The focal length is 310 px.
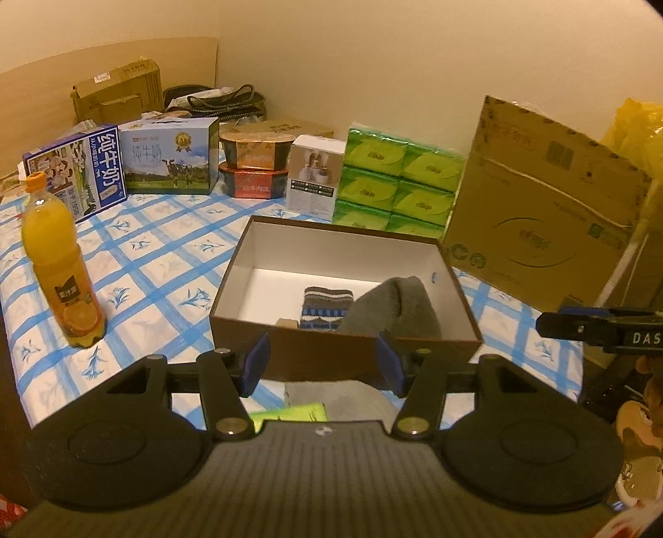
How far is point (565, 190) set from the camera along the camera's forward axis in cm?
45.2

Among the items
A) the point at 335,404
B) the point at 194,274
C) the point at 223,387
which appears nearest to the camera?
the point at 223,387

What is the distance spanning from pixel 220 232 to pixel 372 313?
417 millimetres

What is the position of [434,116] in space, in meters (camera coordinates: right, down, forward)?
(0.432, -0.562, 1.043)

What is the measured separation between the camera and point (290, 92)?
1355mm

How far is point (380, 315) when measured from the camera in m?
0.431

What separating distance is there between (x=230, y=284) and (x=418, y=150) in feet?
1.545

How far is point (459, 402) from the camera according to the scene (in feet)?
1.300

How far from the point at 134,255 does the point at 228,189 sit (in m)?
0.349

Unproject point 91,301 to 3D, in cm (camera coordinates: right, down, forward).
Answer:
(-35.1, 6.0, 37.1)

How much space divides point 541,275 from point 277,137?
0.736 m

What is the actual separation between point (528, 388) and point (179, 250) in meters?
0.649

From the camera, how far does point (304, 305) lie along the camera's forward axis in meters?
0.506

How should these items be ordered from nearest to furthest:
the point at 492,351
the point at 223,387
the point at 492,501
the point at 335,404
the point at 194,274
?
1. the point at 492,501
2. the point at 223,387
3. the point at 335,404
4. the point at 492,351
5. the point at 194,274

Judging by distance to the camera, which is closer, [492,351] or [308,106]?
[492,351]

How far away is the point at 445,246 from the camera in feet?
2.259

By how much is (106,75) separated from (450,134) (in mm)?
1503

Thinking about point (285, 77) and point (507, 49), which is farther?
point (285, 77)

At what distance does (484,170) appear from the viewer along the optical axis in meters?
0.552

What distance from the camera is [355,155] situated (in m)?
0.650

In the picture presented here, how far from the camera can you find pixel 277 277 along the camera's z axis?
1.915 ft

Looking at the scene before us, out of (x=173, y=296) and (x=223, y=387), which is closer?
(x=223, y=387)

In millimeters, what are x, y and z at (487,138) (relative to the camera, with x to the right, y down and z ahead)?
(328, -247, 519)
